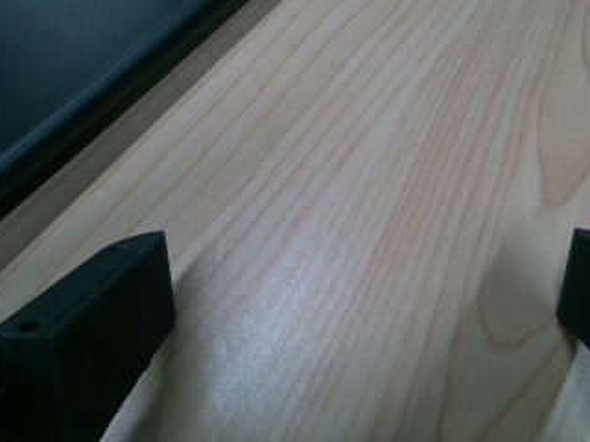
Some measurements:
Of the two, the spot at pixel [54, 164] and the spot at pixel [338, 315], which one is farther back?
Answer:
For the spot at pixel [54, 164] versus the spot at pixel [338, 315], the deeper object is the spot at pixel [54, 164].
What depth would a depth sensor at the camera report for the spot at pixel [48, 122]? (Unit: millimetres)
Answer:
From the lens, the spot at pixel [48, 122] is about 125 millimetres away.
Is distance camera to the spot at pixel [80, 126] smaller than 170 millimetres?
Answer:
yes
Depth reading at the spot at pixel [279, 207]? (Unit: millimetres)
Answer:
Seen from the camera, the spot at pixel [279, 207] lies at a depth of 123 millimetres.
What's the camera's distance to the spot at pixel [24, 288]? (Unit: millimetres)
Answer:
In camera coordinates, the spot at pixel [24, 288] has a depth of 104 millimetres.
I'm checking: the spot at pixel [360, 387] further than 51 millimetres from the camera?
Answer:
yes
